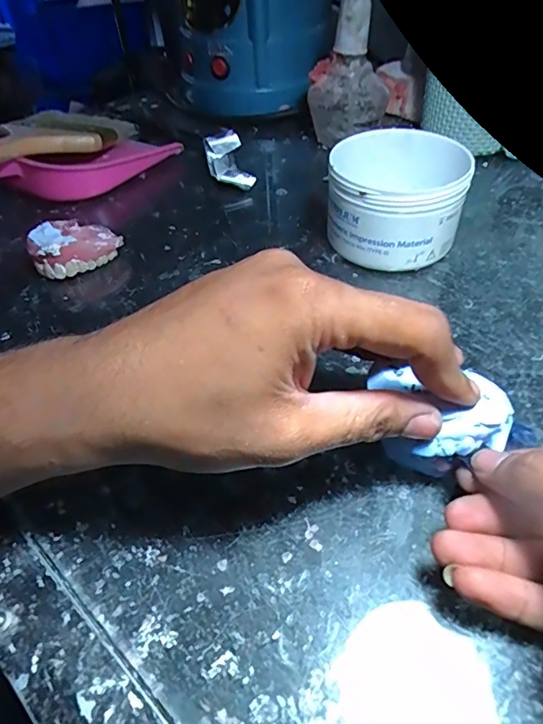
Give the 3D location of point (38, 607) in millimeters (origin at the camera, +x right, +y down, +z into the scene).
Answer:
(-93, 98, 198)

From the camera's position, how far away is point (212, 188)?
426mm

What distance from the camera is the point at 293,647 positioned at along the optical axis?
0.599 ft

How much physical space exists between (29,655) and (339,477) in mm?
142

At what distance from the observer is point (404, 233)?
1.021 feet

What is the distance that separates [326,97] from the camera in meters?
0.43

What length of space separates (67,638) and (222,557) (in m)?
0.07

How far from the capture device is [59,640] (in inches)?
7.45

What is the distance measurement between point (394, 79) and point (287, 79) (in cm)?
10.9

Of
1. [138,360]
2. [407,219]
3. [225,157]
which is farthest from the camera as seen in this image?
[225,157]

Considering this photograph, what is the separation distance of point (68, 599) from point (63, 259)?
0.22 meters

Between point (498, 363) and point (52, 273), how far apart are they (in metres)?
0.29

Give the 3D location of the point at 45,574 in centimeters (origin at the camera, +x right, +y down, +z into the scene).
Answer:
(-9.5, 8.9, 20.7)

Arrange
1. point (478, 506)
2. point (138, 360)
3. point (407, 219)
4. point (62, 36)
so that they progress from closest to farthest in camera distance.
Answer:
point (138, 360) → point (478, 506) → point (407, 219) → point (62, 36)

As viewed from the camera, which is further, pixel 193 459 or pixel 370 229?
pixel 370 229

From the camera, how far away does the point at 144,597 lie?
0.646 feet

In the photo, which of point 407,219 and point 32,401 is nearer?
point 32,401

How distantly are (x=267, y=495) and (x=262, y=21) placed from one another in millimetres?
444

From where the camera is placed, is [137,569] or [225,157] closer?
[137,569]

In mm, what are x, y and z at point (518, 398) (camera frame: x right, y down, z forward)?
(129, 19, 257)

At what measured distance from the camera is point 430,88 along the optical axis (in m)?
0.44

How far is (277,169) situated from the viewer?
46.1 cm

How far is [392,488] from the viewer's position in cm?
22.5
